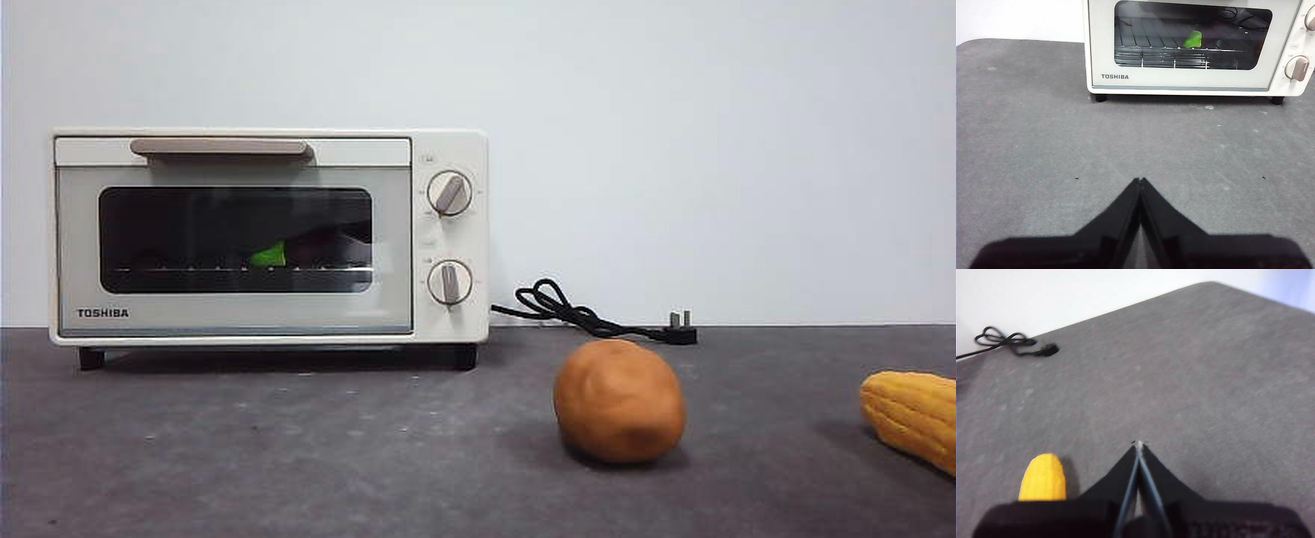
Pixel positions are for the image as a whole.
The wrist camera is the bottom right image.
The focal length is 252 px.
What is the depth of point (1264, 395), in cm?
31.3
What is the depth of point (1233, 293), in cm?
61.5
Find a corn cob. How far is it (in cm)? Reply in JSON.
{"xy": [1041, 478], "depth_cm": 23.8}
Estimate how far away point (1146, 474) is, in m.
0.099
